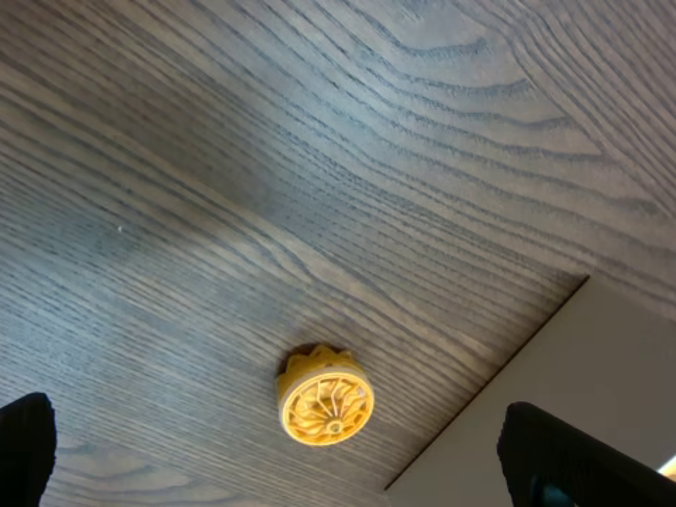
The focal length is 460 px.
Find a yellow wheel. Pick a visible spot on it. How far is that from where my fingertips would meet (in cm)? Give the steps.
Where the fingertips would meet: pixel (276, 416), depth ≈ 9.5 cm
Yellow wheel: pixel (324, 389), depth ≈ 23.6 cm
Forward = object depth - fingertip depth = 23.6 - 9.5 = 14.1 cm
Right of the fingertips ≈ 2.4 cm
Down from the fingertips ≈ 3.6 cm
Total distance = sqrt(forward^2 + right^2 + down^2) = sqrt(14.1^2 + 2.4^2 + 3.6^2) = 14.7 cm
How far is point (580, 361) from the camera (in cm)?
24.5
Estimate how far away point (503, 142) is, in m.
0.222
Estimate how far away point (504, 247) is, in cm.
24.6
